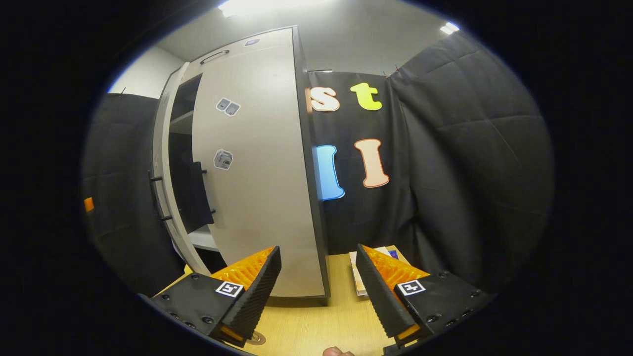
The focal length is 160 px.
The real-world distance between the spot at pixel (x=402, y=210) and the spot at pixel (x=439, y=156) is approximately 43.5 centimeters.
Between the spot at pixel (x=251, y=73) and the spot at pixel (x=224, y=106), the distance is 10.4 centimeters.
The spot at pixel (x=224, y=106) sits 24.6 centimeters from the camera.
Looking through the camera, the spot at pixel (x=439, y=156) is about 62.2 centimeters away.
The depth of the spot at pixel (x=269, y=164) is 28.0 centimeters.
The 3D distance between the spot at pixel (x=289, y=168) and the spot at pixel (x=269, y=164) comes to 3.8 centimeters.
